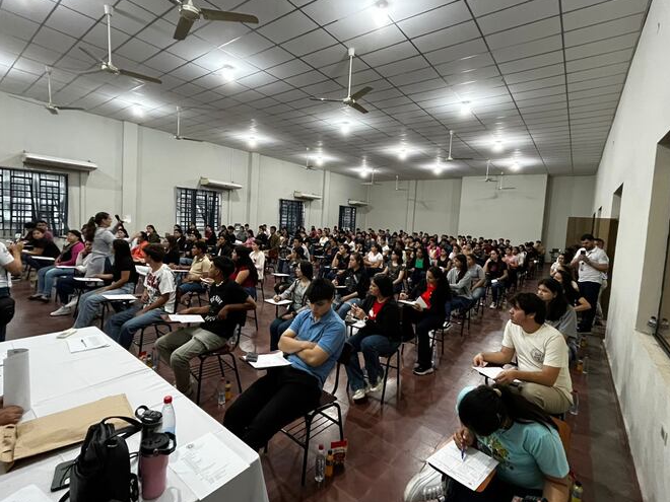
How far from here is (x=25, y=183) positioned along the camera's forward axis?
26.1 ft

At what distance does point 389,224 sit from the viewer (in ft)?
59.8

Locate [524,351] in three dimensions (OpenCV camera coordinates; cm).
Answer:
(137, 72, 227)

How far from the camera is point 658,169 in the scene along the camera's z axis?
8.13 feet

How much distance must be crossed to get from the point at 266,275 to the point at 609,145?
8.91 meters

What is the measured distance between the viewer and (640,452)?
7.10 ft

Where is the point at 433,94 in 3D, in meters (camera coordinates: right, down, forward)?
(1.86, -2.95, 5.76)

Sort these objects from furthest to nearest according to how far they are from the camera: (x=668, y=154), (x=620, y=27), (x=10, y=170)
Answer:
(x=10, y=170)
(x=620, y=27)
(x=668, y=154)

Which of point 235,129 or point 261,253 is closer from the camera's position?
point 261,253

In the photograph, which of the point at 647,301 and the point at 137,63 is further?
the point at 137,63

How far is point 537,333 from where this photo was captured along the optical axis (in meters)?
2.21

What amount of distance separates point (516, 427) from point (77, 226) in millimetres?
10814

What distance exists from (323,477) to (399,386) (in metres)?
1.42

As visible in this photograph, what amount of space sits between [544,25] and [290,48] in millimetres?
3267

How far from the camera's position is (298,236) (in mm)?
10041

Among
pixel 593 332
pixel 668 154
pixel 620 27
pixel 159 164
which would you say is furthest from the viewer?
pixel 159 164

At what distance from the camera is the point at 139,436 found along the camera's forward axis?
4.27 feet

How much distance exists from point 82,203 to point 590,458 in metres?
11.2

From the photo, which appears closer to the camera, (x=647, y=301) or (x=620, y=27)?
(x=647, y=301)

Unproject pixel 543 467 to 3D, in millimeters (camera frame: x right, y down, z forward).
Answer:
(840, 865, 1286)

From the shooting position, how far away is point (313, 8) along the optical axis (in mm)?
3560

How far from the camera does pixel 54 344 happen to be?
6.79 feet

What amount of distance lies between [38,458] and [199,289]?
422 centimetres
